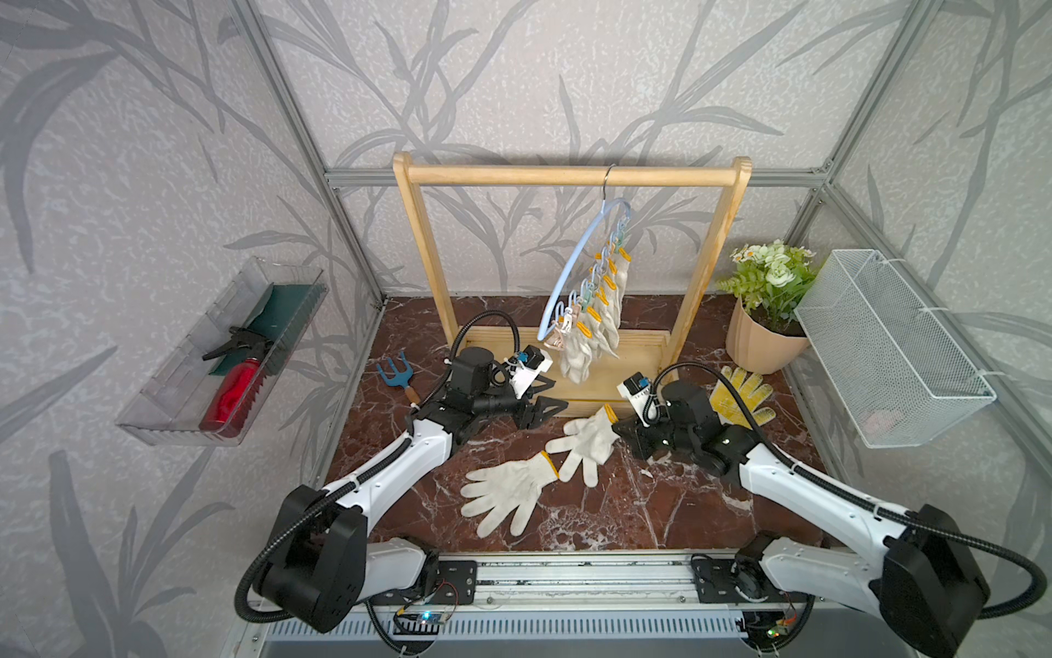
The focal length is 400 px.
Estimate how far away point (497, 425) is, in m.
0.957
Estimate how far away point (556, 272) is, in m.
1.209
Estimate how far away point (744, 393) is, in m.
1.015
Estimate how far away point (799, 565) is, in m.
0.579
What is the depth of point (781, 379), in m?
1.046
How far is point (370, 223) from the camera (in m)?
1.074
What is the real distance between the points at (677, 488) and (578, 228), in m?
0.688
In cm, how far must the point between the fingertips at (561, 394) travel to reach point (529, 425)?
9.4
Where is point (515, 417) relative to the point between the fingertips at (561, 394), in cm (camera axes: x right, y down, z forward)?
-8.3, 3.3, -5.3
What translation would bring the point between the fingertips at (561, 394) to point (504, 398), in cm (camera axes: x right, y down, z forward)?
-10.0, -0.6, -7.8
